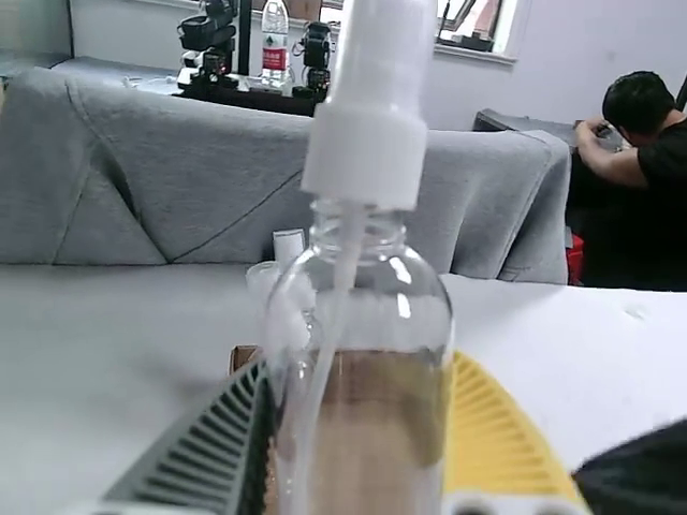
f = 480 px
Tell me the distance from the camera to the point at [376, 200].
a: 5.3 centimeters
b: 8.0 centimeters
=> b
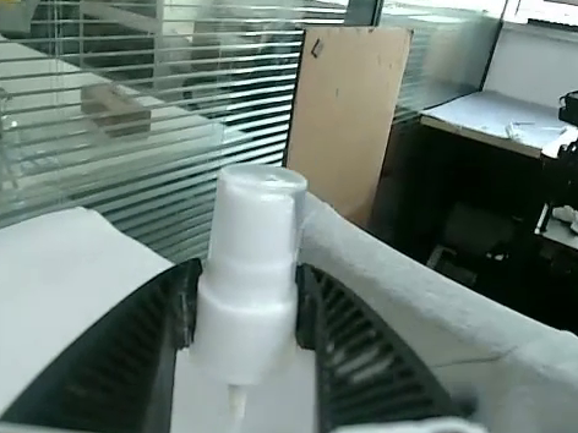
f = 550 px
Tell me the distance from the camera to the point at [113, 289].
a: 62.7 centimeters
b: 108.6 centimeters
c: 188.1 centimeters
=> a
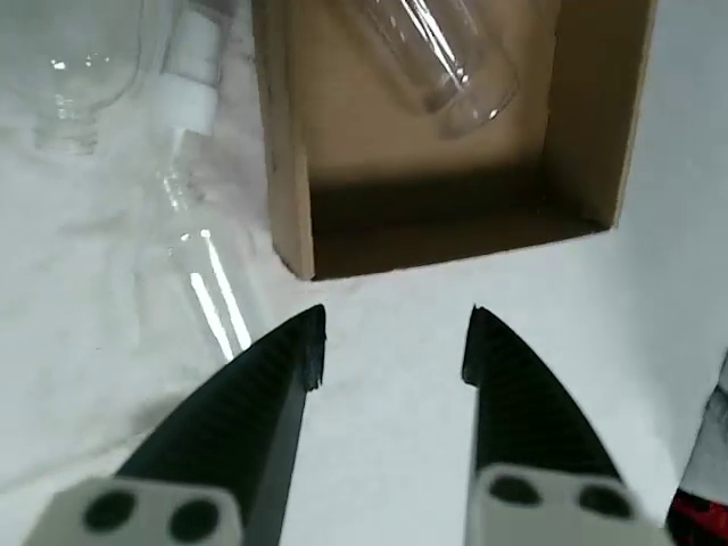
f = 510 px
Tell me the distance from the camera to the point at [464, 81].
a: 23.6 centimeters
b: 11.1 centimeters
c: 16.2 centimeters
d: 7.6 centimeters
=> a
